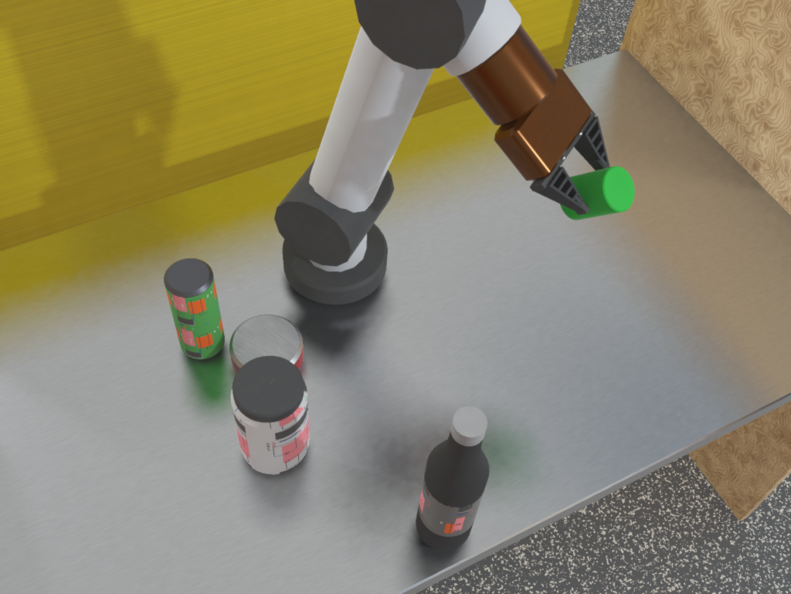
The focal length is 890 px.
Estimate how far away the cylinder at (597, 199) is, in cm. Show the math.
True size ≈ 4.1 cm
Edge pixels: (592, 172), (601, 215)
Apparent size = √((601 − 592)² + (215 − 172)²) = 44 px
Distance from the camera = focal length × true size / apparent size = 890 × 4.1 / 44 = 82.9 cm
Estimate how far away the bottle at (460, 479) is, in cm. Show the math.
True size ≈ 5.6 cm
Edge pixels: (426, 469), (484, 487)
Apparent size = √((484 − 426)² + (487 − 469)²) = 61 px
Distance from the camera = focal length × true size / apparent size = 890 × 5.6 / 61 = 81.7 cm
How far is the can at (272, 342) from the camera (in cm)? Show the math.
True size ≈ 8.4 cm
Edge pixels: (229, 344), (302, 341)
Apparent size = √((302 − 229)² + (344 − 341)²) = 73 px
Distance from the camera = focal length × true size / apparent size = 890 × 8.4 / 73 = 102.4 cm
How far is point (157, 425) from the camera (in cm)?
100.4
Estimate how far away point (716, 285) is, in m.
1.167
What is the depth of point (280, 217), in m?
1.032
